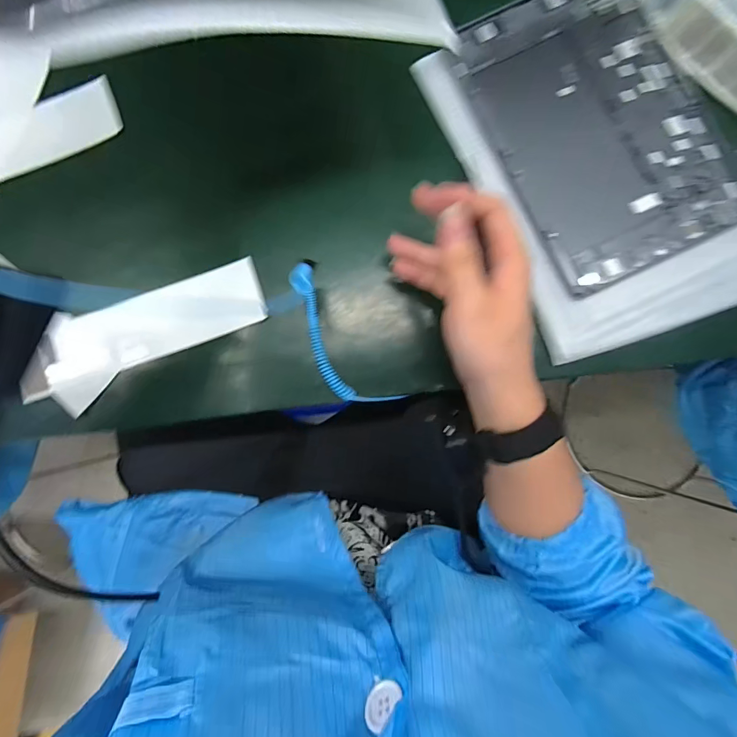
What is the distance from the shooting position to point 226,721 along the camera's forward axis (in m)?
0.162

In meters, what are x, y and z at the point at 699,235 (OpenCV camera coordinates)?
(0.272, -0.112, 0.329)

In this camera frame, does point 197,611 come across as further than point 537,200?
No

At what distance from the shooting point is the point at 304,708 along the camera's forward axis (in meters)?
0.181

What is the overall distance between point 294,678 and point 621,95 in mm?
475

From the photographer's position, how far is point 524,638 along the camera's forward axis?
23.2 cm

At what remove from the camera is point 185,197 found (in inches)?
13.53

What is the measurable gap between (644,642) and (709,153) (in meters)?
0.376

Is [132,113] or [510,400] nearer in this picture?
[510,400]

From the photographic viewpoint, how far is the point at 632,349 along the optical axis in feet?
1.105

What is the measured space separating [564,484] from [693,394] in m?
0.480

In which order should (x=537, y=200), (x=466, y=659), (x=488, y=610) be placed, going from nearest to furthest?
(x=466, y=659), (x=488, y=610), (x=537, y=200)

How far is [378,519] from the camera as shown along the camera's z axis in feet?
1.246

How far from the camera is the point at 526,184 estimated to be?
0.323 meters

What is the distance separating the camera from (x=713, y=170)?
330 millimetres

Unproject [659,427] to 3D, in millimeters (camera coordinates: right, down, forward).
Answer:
(737, 144, 1046)

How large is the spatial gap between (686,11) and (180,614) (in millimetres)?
599

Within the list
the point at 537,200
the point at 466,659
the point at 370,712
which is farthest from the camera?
the point at 537,200

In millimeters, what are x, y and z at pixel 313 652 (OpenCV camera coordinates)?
(-28, 139, 202)

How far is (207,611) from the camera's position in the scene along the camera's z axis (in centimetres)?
20.9

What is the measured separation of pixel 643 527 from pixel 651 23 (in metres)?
1.081

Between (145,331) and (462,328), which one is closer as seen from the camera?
(462,328)

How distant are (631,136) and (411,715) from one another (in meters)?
0.432
